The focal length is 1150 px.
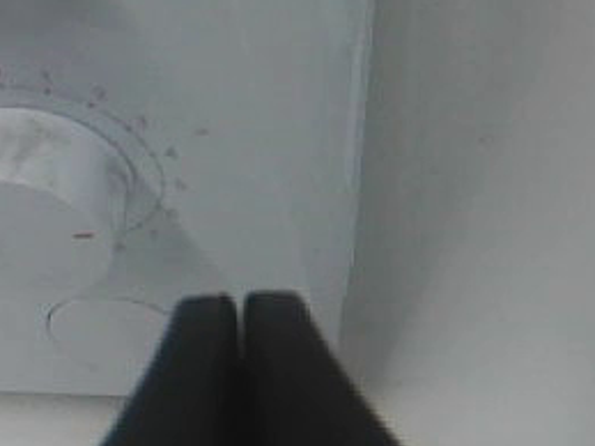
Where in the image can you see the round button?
[111,327]

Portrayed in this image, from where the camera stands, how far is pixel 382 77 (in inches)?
13.91

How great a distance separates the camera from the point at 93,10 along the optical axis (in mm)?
177

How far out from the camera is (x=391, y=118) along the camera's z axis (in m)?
0.34

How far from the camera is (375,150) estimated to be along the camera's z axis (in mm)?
336

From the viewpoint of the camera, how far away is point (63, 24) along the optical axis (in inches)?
7.04

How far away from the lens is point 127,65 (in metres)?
0.19

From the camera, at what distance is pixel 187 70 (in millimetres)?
187
